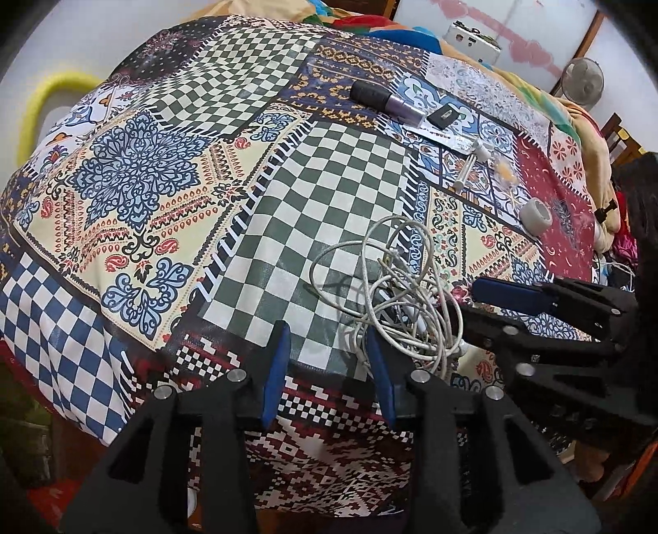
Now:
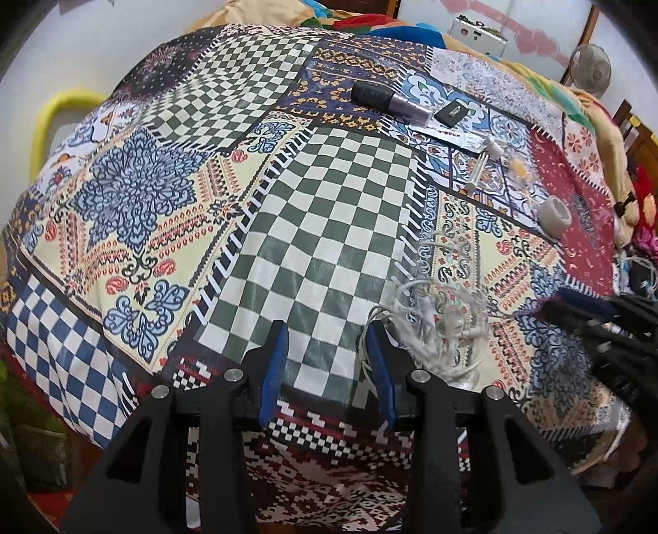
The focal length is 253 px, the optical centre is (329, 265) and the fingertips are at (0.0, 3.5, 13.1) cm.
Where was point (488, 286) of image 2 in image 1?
[473, 275]
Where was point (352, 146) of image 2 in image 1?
[350, 140]
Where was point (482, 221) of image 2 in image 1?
[468, 217]
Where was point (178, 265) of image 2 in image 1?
[181, 243]
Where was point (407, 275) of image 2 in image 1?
[401, 260]
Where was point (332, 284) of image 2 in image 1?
[332, 265]
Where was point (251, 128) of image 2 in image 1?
[253, 118]
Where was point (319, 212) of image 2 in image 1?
[320, 199]
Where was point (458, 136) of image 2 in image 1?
[449, 138]
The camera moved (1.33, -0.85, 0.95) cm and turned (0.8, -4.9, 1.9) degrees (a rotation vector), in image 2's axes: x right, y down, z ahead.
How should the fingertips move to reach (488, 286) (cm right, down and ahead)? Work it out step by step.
Same point in image 1: (473, 275)
Lens distortion: too large to triangulate
Depth by eye ≈ 14.5 cm
Right of the camera ≈ 10.6 cm
Down from the camera ≈ 1.4 cm
From the fingertips = (right, down, depth) - fingertips = (10.6, 1.4, 14.5) - (0.0, 3.5, 13.1) = (10.6, -2.1, 1.4) cm
Is that point where the fingertips would close? no
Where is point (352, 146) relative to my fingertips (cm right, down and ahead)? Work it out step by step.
Same point in image 1: (350, 140)
Lens distortion: small
Without the rotation = (350, 140) rotated by (-0.8, 4.9, -1.9) degrees = (368, 142)
Parallax in x = 368 - 352 = 16 px
Pixels from centre = 368 - 329 = 39 px
Depth = (focal length * move right - pixels from centre * move ahead) / parallax = (253 * 1.33 - 39 * 0.95) / 16 = (336.49 - 37.05) / 16 = 299.44 / 16 = 18.7 cm
Right of the camera ≈ 1.8 cm
Down from the camera ≈ -9.6 cm
From the fingertips = (right, down, depth) - fingertips = (1.8, -9.6, 18.7) - (0.0, 3.5, 13.1) = (1.8, -13.1, 5.6) cm
Is that point where the fingertips would close? no
